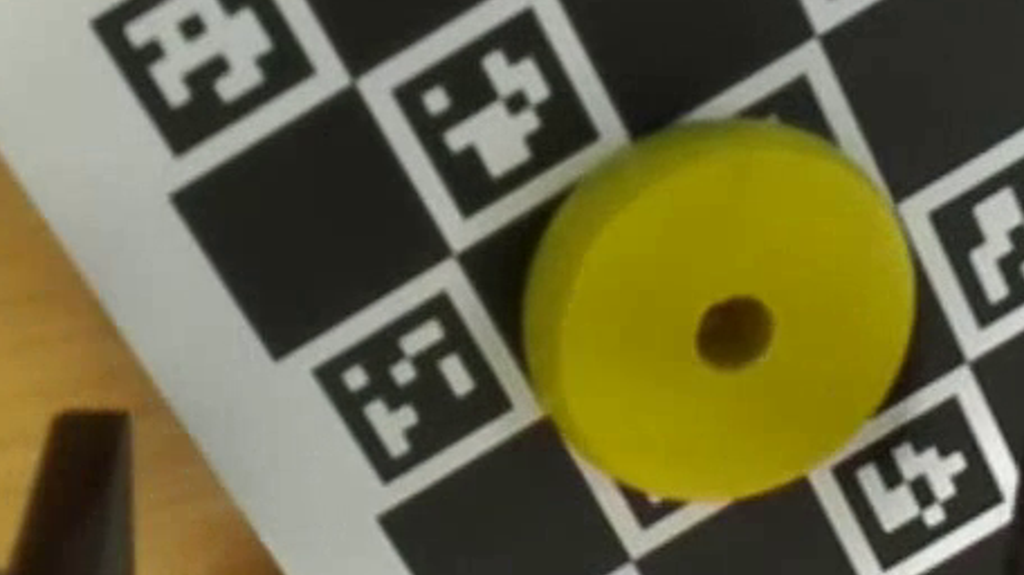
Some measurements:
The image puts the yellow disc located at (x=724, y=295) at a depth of 152 mm.
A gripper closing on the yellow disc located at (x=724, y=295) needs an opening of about 36 mm.
